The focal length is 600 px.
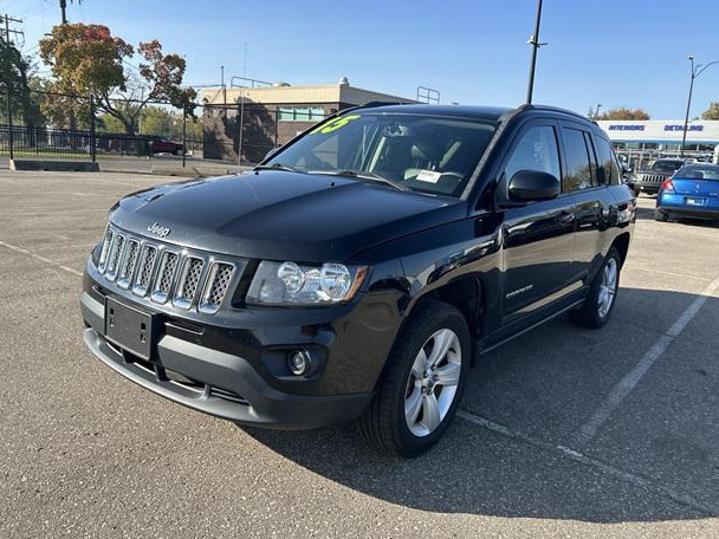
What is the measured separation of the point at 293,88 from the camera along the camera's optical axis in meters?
41.7

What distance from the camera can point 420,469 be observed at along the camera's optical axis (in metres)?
3.01

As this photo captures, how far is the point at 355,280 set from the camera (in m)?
2.58

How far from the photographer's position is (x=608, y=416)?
3.82 meters

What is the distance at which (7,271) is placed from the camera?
20.4 ft

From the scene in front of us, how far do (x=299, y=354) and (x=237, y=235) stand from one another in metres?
0.59

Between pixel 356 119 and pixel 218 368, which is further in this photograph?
pixel 356 119

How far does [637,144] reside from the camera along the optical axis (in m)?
57.6

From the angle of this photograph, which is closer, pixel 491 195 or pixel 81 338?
pixel 491 195

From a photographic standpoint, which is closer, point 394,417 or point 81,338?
point 394,417

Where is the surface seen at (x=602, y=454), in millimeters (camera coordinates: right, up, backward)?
(1349, -1027, -3322)

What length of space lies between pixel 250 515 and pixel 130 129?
45943 millimetres

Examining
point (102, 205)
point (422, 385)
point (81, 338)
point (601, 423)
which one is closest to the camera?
point (422, 385)

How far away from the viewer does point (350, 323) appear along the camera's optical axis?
2.56m

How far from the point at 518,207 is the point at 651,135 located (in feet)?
197

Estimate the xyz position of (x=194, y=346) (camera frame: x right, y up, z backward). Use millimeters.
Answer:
(-717, -337, -2585)

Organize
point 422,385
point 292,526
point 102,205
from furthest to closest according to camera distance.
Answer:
1. point 102,205
2. point 422,385
3. point 292,526

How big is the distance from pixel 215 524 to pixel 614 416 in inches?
103

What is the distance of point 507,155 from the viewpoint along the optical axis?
3.67 meters

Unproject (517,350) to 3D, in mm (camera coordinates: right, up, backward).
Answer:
(1299, -667, -4918)

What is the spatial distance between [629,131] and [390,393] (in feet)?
204

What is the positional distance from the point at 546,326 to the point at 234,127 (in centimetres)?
4252

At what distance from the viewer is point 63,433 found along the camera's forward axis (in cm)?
311
